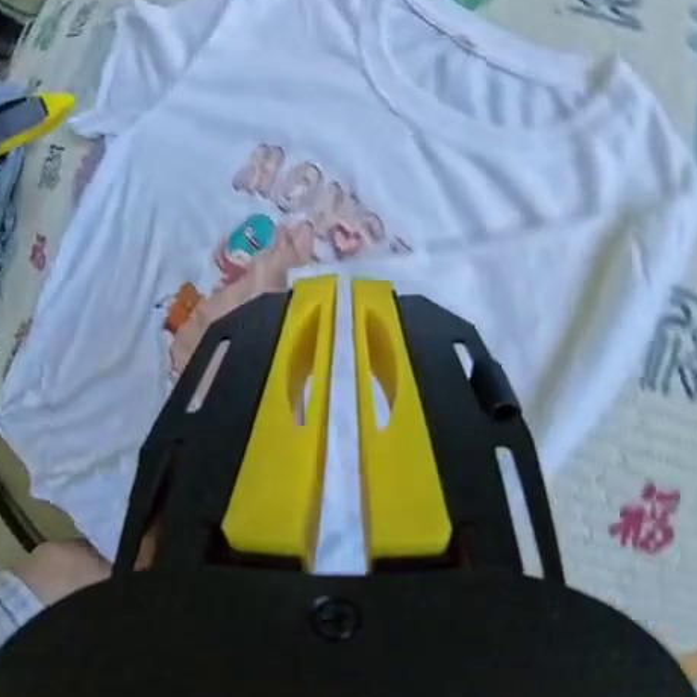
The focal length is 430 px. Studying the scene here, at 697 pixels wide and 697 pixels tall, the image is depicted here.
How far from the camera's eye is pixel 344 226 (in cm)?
26.5

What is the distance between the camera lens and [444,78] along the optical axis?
23.2 cm

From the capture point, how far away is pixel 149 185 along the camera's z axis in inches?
13.17

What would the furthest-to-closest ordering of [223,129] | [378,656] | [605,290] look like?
[223,129]
[605,290]
[378,656]

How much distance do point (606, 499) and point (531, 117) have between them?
0.228m

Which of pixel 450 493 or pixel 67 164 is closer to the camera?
pixel 450 493

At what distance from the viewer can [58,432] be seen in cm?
40.6

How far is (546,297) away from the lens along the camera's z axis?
223 millimetres

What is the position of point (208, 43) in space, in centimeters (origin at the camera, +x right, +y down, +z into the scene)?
(-12.7, -27.0, 30.7)

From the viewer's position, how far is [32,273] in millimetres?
429

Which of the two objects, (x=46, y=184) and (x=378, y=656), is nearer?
(x=378, y=656)

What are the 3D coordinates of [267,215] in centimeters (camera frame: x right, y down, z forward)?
(-5.7, -9.3, 28.7)

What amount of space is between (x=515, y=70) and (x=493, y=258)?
4.73 inches

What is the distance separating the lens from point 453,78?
0.229m

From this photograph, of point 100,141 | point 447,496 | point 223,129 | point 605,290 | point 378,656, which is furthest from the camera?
point 100,141

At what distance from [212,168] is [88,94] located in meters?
0.254

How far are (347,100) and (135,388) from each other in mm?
292

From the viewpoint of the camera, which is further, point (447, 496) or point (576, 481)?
point (576, 481)

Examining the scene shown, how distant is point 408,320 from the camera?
0.331 ft

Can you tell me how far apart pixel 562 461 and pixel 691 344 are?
98 millimetres

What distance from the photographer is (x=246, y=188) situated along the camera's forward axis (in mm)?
293

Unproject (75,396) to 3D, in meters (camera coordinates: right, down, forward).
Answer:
(-0.282, 0.057, 0.390)

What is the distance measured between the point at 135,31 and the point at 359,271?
0.393 metres
